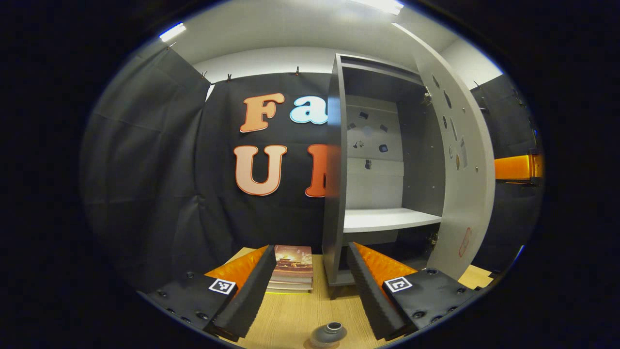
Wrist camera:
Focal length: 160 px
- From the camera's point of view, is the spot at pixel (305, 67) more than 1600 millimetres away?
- no
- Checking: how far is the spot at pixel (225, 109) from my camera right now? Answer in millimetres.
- It's roughly 820 millimetres from the lens.
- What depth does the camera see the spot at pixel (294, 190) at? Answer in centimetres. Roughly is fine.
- Somewhere near 80 centimetres.
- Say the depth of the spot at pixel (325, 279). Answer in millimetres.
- Approximately 518 millimetres.
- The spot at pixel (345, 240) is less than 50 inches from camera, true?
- yes
